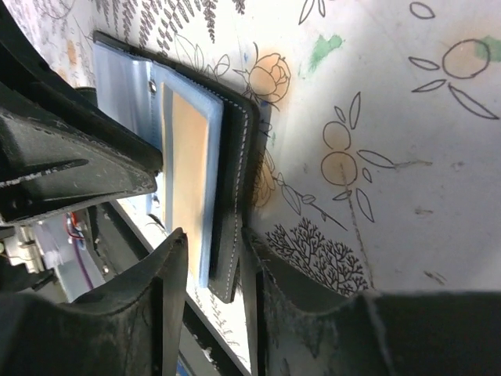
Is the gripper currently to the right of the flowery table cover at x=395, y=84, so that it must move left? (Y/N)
N

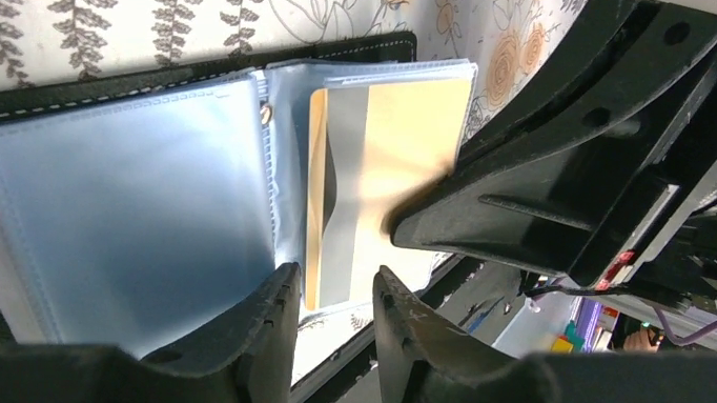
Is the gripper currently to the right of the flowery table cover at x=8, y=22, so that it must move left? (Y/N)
Y

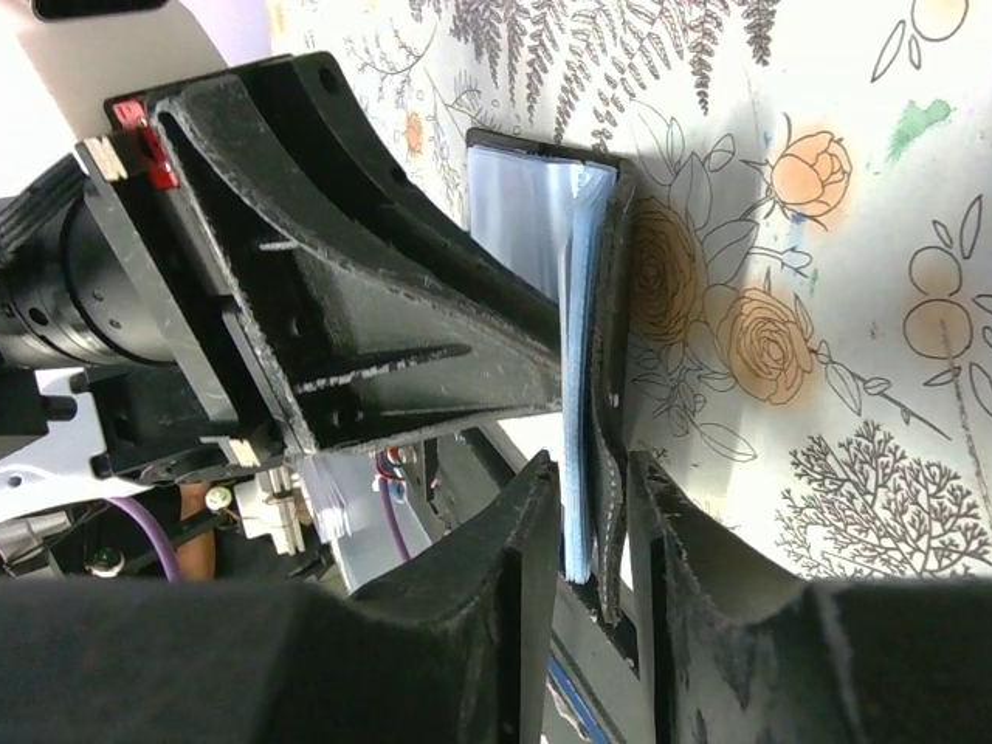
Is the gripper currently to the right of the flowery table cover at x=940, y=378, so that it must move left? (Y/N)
N

